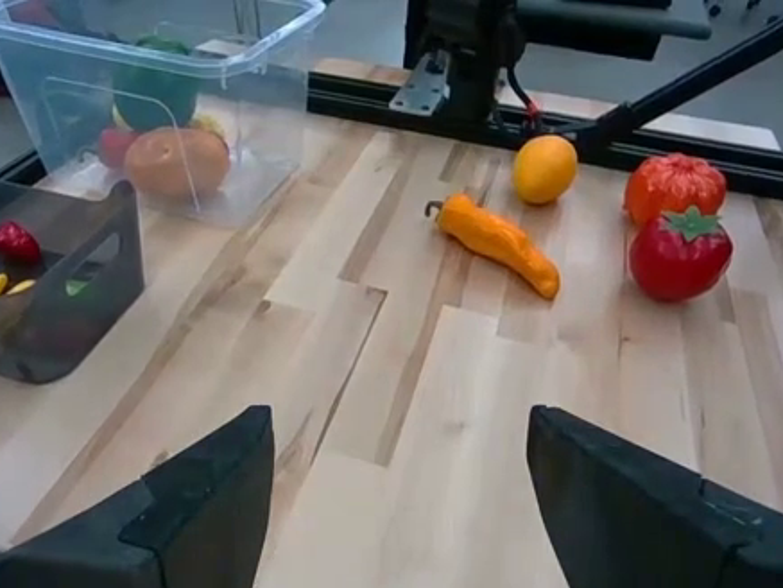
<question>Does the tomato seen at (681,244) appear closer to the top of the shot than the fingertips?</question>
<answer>Yes.</answer>
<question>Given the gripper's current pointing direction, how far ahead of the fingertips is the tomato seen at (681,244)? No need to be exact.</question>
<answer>0.32 m forward.</answer>
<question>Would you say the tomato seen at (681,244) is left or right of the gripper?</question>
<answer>Right, judging by the image.</answer>
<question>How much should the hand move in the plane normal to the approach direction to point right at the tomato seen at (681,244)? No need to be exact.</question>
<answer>It's 0.23 m right and 0.03 m down in the gripper's frame.</answer>
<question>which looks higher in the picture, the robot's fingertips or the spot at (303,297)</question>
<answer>The spot at (303,297) is higher in the picture.</answer>
